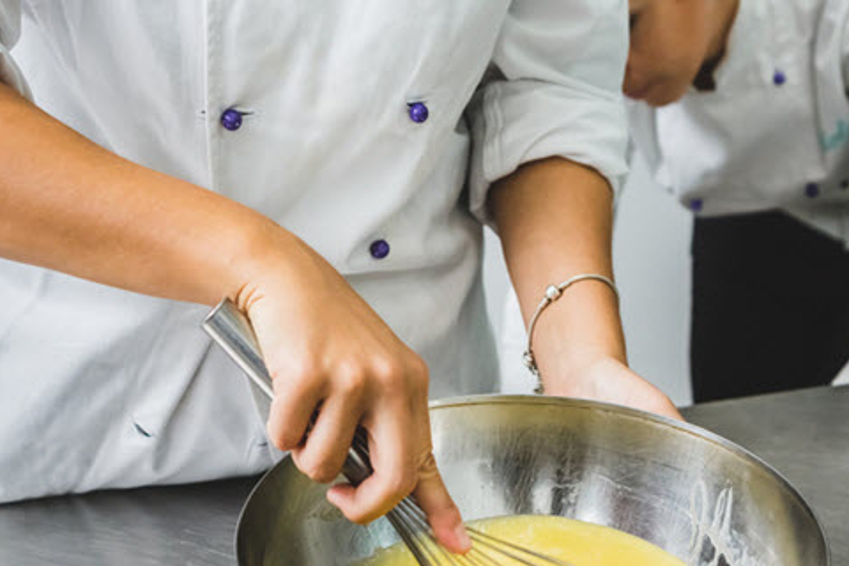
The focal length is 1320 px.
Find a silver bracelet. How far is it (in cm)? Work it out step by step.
Location: (545, 303)
Edges: (522, 361), (586, 275)
Span in pixels = √((586 - 522)² + (361 - 275)²) = 107 px
Actual span ≈ 6.3 cm
Distance = focal length × actual span / span in pixels = 1320 × 6.3 / 107 = 77.7 cm
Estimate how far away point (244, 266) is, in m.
0.590
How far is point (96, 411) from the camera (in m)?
0.743
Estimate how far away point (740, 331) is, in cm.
137.3
